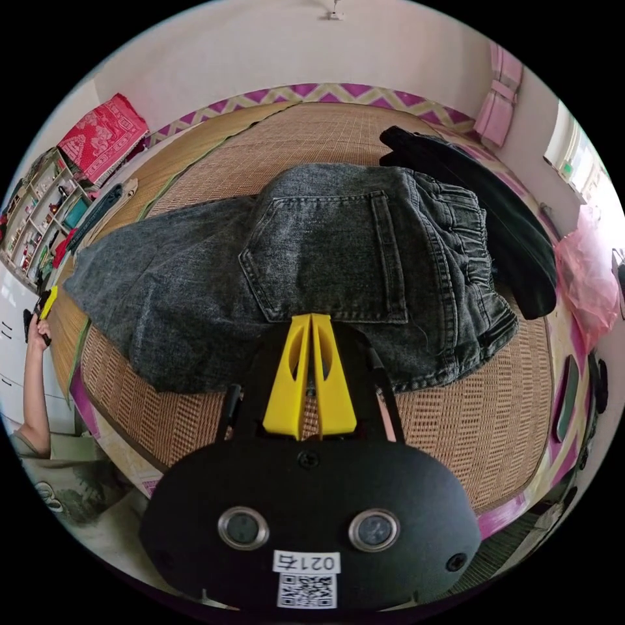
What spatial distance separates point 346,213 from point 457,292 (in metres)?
0.18

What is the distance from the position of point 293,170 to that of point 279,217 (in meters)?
0.10

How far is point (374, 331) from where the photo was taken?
216 mm

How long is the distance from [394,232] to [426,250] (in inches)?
1.96

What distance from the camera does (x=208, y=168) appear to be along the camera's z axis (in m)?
0.44

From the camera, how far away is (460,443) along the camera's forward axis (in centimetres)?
18.5

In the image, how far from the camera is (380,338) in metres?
0.21

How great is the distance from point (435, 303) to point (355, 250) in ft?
0.40

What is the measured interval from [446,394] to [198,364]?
0.35 m

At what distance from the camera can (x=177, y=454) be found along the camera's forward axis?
0.635ft

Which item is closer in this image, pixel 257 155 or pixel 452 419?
pixel 452 419

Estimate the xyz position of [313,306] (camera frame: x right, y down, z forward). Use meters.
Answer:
(-0.003, -0.016, 0.229)

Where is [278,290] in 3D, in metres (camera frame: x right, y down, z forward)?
(-0.046, -0.036, 0.229)

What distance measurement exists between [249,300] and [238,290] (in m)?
0.02

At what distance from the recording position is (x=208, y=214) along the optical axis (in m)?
0.32

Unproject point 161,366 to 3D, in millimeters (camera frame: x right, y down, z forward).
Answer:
(-226, 69, 213)

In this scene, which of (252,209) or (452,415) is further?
(252,209)

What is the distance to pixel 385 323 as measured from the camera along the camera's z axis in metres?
0.21

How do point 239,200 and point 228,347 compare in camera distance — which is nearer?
point 228,347

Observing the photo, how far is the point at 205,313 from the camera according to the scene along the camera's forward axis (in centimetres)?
23.5

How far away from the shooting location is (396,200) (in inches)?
8.81

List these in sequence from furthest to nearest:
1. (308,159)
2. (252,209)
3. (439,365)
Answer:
(308,159) > (252,209) > (439,365)

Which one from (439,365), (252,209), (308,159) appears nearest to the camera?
(439,365)
